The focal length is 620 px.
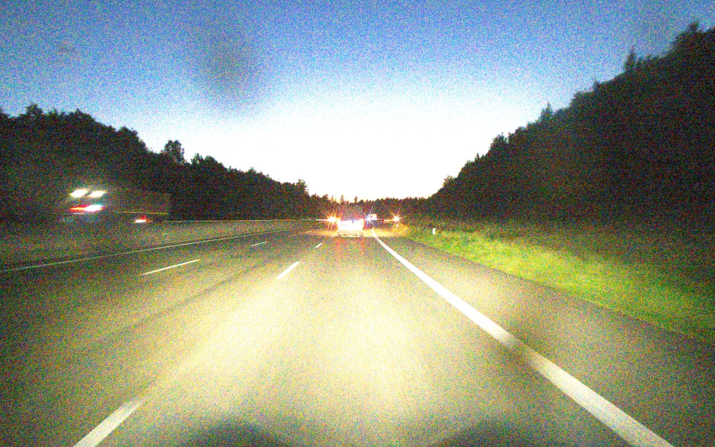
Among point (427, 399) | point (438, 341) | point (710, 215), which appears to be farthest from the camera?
point (710, 215)

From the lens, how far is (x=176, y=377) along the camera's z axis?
19.8 feet

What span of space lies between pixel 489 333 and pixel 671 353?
222 centimetres

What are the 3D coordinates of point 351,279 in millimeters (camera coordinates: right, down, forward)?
(-156, 1365, 16029)

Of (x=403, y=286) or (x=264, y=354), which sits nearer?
(x=264, y=354)

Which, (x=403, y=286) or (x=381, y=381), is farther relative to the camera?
(x=403, y=286)

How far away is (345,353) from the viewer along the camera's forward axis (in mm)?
7172

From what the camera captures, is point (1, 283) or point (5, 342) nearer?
point (5, 342)

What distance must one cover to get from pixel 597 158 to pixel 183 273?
28.8m

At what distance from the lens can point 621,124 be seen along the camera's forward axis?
42.5 m

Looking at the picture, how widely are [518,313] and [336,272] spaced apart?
8.24 m

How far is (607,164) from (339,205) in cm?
1942

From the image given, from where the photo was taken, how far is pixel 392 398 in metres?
5.49

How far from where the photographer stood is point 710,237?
49.9ft

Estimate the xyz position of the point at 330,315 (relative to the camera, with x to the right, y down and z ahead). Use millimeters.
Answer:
(-438, 1405, 9957)

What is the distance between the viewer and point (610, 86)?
252ft

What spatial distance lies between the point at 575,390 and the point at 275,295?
7616 millimetres

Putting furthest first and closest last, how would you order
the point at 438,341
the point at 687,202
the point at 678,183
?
the point at 678,183 > the point at 687,202 > the point at 438,341

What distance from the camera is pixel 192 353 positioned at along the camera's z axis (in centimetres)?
707

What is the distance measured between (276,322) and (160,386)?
11.9 feet

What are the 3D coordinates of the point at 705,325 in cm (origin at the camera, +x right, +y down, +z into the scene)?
(499, 140, 895)

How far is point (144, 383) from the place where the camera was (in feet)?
19.1

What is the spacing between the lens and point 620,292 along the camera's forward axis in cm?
1205
